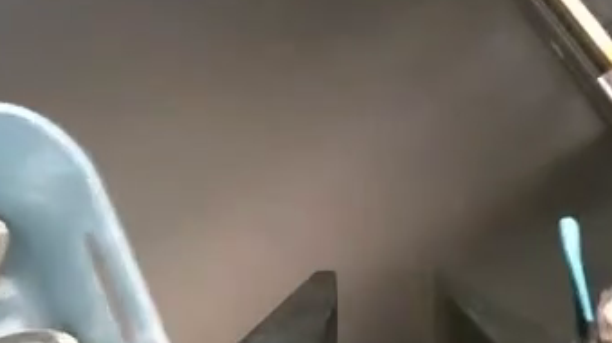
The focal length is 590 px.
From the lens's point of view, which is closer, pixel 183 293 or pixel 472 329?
pixel 472 329

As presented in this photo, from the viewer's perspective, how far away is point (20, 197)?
0.753ft

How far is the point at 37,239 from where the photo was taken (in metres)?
0.239

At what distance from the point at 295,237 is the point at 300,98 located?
0.108 meters

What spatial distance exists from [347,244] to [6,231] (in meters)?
0.190

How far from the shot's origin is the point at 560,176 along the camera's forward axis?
52.8 centimetres

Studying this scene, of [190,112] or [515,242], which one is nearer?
[190,112]

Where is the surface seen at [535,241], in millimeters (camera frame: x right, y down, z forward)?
(183, 55, 456)

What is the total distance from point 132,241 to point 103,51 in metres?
0.118

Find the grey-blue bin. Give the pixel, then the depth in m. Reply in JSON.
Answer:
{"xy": [116, 286], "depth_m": 0.207}

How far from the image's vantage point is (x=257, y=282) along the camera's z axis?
12.32 inches

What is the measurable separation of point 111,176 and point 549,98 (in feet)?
1.510

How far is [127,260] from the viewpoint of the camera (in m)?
0.200

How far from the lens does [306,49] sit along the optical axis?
43.3 centimetres

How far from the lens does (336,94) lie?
0.425m

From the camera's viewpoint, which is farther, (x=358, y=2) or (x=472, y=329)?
(x=358, y=2)

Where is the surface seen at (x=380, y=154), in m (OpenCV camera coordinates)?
(0.053, -0.012, 0.416)

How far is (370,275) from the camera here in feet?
1.163
